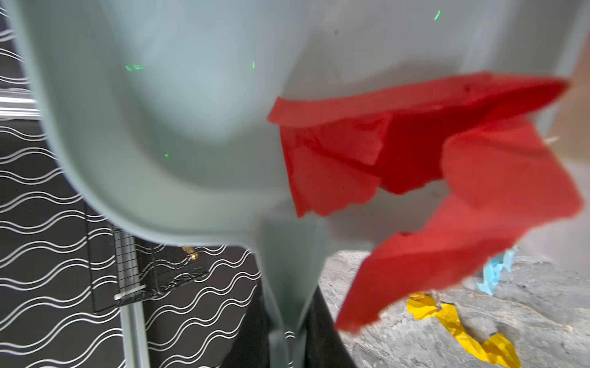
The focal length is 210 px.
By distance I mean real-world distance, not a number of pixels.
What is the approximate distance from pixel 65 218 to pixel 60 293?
0.117 metres

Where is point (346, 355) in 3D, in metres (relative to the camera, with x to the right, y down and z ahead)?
(0.017, 0.051, 0.062)

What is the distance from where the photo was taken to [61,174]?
1.271ft

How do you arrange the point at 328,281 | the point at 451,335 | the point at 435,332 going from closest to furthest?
the point at 451,335 < the point at 435,332 < the point at 328,281

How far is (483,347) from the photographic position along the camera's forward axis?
0.283m

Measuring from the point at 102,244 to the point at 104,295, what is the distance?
83 mm

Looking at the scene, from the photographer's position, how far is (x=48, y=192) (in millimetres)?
369

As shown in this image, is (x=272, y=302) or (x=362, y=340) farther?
(x=362, y=340)

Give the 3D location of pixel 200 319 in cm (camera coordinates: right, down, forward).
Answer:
(-18.4, 28.1, 42.6)

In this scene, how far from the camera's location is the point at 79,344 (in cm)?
32.7

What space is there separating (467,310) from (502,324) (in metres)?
0.035

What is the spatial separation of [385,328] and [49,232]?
62.7 centimetres

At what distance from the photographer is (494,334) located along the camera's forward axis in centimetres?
27.4

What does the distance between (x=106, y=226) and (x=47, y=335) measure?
15.9cm

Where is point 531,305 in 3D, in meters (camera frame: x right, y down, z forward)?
(0.287, 0.147, 0.247)

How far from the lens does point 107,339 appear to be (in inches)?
13.52

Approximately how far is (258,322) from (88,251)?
1.534 ft

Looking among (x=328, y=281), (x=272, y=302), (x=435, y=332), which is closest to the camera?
(x=272, y=302)

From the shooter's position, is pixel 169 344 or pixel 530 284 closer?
pixel 530 284

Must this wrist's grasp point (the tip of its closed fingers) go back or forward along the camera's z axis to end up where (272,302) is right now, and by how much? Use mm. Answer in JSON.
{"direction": "back", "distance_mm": 23}

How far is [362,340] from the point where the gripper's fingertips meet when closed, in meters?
0.485

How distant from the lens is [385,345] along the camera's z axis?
40.6 centimetres

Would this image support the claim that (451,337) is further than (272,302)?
Yes

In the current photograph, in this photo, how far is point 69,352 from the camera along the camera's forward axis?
31.9cm

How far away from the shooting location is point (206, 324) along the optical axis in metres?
0.428

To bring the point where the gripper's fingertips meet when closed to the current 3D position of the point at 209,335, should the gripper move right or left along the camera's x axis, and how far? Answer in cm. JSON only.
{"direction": "left", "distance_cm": 16.5}

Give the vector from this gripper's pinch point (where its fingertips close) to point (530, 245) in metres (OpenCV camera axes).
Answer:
(0.282, 0.028, 0.147)
